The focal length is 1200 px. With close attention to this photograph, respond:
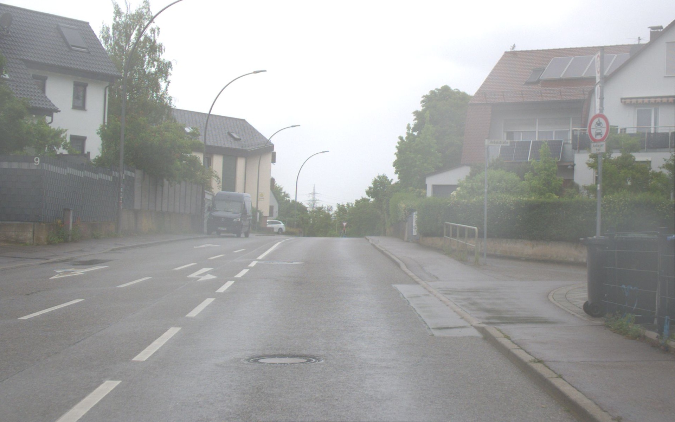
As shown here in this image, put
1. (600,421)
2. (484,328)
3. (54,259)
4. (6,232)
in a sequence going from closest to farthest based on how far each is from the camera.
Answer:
(600,421), (484,328), (54,259), (6,232)

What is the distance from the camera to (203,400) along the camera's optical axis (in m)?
9.24

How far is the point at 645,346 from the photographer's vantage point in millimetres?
12073

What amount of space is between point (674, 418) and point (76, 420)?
4089mm

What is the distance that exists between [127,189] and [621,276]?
36.6 meters

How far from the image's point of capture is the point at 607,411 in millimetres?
8371

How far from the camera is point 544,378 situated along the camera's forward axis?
10343mm

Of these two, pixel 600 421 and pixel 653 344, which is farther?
pixel 653 344

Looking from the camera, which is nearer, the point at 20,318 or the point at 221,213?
the point at 20,318

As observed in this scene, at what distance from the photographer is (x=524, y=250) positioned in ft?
130

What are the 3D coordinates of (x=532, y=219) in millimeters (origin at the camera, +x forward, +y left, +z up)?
(39165, -6420, -401)

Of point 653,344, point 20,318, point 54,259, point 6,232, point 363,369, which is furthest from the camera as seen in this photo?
point 6,232

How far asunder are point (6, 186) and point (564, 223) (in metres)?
17.7

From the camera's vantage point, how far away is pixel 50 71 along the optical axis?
5886 centimetres

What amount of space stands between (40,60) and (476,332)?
46922 millimetres

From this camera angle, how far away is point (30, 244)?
117ft

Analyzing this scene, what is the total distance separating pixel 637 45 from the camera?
208 ft

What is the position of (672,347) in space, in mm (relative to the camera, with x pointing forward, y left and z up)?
(11426, -3194, -1324)

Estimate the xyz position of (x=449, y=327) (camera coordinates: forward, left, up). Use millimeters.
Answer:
(14669, -1396, -1464)

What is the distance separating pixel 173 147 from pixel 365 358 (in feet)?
146

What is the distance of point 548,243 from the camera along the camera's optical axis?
39.0m

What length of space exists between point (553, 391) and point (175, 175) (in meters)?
49.3

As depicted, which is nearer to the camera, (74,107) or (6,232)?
(6,232)
